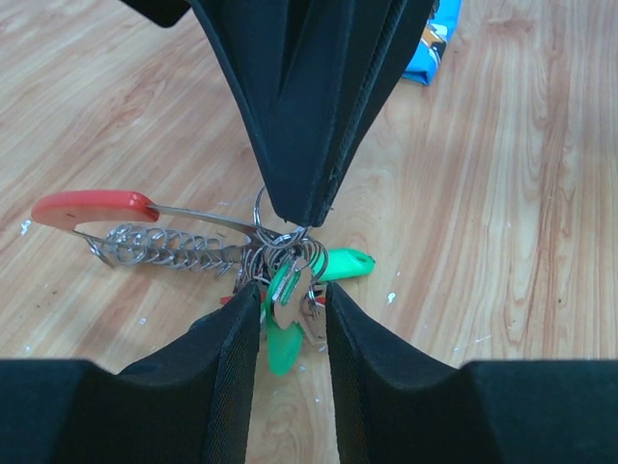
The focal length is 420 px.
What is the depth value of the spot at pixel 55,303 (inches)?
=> 8.5 inches
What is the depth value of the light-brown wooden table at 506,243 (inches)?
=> 9.7 inches
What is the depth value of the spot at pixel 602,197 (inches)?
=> 10.6 inches
